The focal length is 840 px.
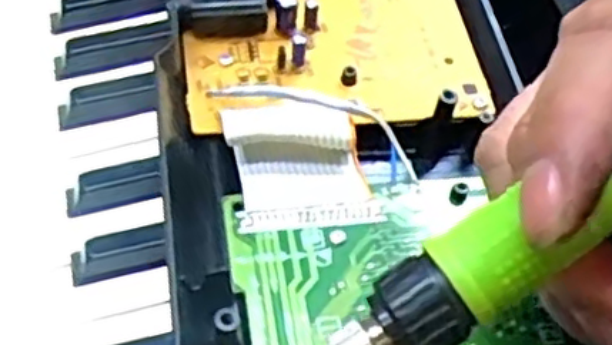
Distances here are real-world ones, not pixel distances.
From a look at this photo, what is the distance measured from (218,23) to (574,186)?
177mm

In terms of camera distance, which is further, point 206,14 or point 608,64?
point 206,14

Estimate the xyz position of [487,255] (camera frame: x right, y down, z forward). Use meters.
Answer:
(0.037, 0.017, 0.173)

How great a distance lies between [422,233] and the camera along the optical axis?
266mm

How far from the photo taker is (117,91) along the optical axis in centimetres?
32.2

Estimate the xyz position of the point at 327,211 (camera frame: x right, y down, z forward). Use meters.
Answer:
(0.007, 0.012, 0.267)

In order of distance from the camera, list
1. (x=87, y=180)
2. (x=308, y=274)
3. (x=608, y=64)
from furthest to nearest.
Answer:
(x=87, y=180)
(x=308, y=274)
(x=608, y=64)

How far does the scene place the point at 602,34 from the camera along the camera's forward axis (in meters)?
0.169

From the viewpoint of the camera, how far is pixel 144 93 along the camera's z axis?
1.057 ft

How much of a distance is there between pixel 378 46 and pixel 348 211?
0.249 ft

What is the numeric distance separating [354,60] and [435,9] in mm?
44

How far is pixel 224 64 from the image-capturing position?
0.302 metres

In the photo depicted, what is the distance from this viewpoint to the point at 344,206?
269 millimetres

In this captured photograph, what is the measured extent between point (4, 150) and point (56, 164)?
3.6cm

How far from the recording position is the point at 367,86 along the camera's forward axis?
0.301 meters

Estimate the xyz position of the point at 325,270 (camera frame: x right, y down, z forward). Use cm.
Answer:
(0.6, 3.0, 25.5)

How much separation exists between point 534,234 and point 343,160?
12.7cm

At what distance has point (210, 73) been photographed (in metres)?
0.297

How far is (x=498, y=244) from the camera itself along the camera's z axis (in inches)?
6.83

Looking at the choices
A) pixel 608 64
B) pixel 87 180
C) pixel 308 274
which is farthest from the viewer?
pixel 87 180

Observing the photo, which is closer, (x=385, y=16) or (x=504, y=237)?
(x=504, y=237)
